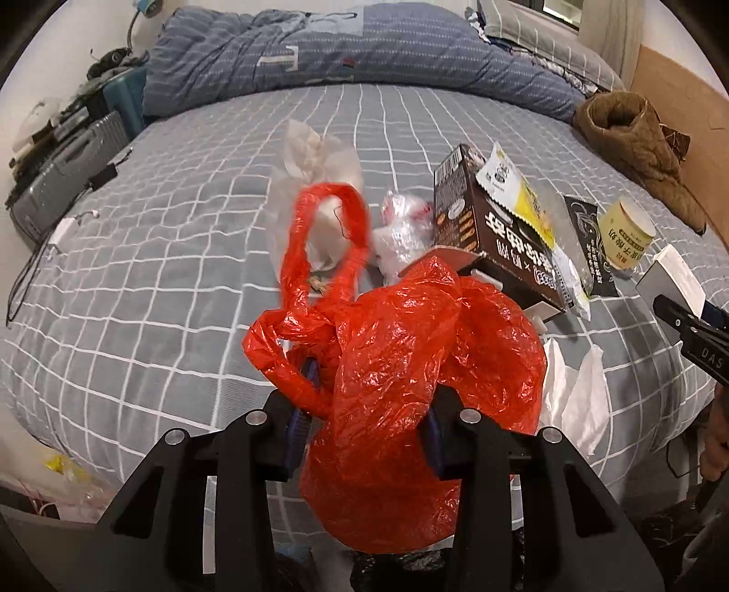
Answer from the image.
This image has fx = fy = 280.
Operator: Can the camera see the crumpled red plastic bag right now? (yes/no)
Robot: Yes
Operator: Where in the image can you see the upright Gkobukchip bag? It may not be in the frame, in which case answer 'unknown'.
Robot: unknown
